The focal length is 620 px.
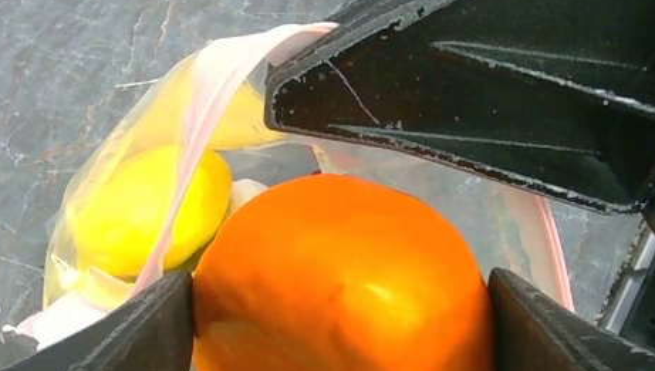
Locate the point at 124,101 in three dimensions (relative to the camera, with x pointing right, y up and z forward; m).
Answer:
(-0.159, 0.065, 0.491)

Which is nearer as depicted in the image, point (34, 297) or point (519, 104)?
point (519, 104)

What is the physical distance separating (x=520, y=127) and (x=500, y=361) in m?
0.052

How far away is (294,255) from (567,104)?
0.063 m

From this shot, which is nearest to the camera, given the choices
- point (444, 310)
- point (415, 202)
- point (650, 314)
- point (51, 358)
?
point (51, 358)

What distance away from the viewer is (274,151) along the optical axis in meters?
0.485

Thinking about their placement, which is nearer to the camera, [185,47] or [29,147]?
[29,147]

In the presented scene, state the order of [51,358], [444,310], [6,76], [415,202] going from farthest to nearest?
[6,76] > [415,202] > [444,310] > [51,358]

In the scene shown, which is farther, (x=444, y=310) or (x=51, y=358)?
(x=444, y=310)

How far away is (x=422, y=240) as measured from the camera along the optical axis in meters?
0.125

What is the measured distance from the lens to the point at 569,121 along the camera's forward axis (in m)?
0.126

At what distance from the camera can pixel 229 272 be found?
129 mm

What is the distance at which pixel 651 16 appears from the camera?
11.1 cm

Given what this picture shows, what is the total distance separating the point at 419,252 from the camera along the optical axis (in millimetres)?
122

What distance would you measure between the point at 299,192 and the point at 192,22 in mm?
440

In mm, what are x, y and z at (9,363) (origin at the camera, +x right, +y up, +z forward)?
(-201, -112, 388)

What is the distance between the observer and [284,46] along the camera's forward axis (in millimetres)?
122

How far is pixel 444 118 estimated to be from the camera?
12.6 centimetres

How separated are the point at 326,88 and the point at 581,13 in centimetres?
4.9

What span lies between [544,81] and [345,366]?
0.216 ft

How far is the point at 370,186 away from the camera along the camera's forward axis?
0.455 ft

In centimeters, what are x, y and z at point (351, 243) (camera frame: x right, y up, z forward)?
(0.5, -1.2, 12.1)

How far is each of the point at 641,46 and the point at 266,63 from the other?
0.074m
